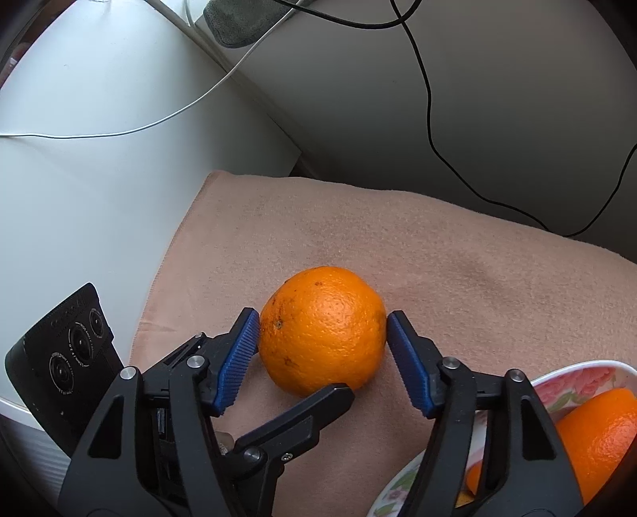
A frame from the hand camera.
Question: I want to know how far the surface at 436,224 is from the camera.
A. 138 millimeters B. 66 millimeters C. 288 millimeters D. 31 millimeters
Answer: A

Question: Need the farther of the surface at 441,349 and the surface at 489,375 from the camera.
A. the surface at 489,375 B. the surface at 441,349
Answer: B

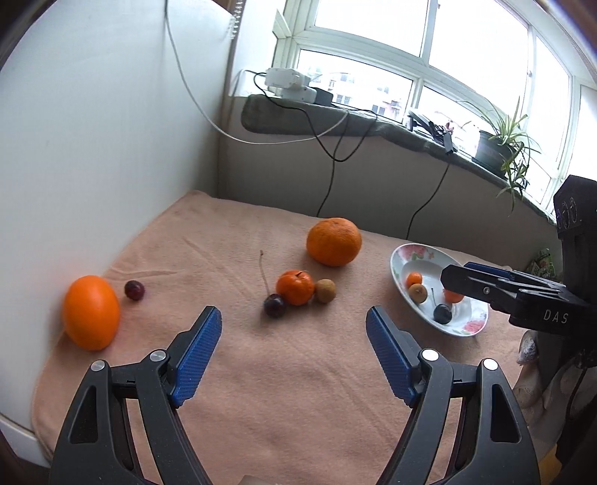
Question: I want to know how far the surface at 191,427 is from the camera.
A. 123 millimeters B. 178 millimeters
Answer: A

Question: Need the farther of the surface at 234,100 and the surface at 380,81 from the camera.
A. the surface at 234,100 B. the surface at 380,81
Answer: B

